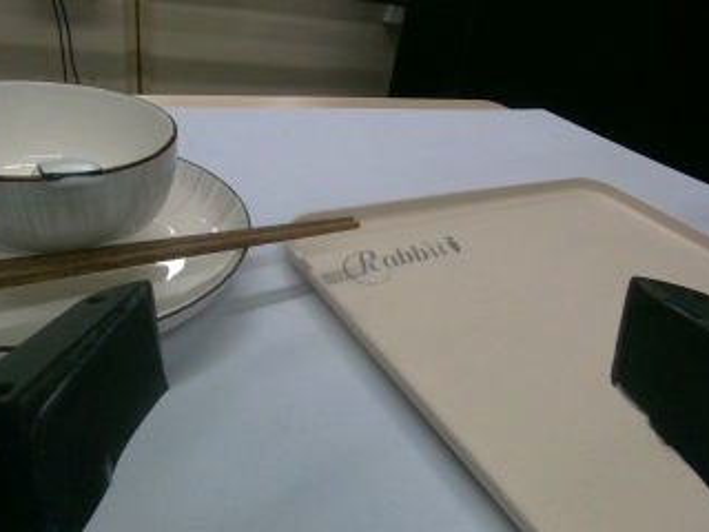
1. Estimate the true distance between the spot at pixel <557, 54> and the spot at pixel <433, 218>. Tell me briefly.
Close to 979 millimeters.
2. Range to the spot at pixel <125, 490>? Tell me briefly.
Roughly 157 millimeters from the viewpoint.
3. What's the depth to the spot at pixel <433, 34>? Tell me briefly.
1486 millimeters or so.
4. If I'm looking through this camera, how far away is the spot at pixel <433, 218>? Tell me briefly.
Roughly 368 millimeters.
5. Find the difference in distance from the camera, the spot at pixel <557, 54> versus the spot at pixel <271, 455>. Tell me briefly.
Just about 948 millimeters.
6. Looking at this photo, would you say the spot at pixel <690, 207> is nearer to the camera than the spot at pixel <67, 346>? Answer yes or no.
no
